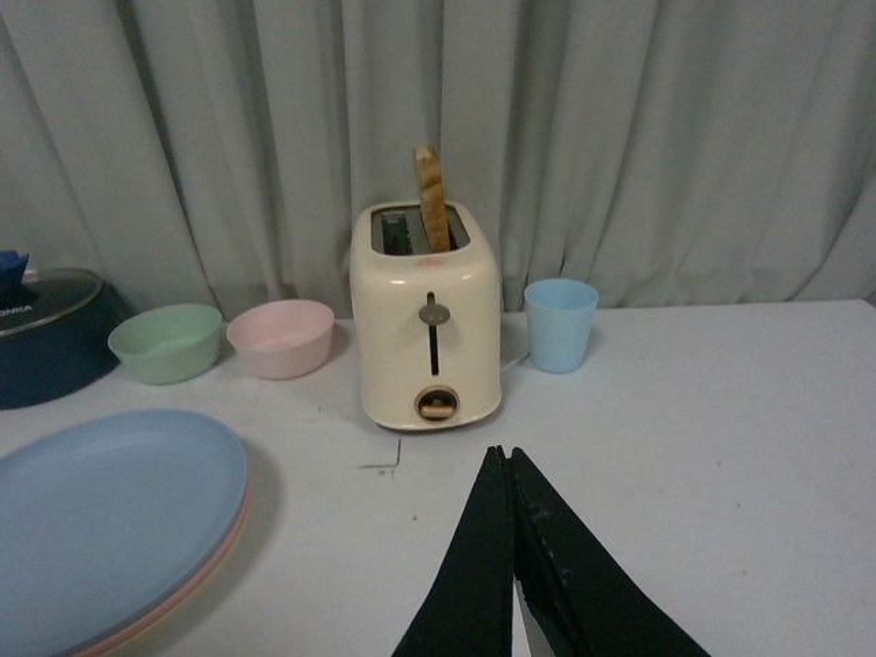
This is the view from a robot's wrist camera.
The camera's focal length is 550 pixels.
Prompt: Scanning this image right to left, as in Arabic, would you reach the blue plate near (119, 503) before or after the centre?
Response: After

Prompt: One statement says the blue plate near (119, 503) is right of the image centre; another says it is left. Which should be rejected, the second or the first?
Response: The first

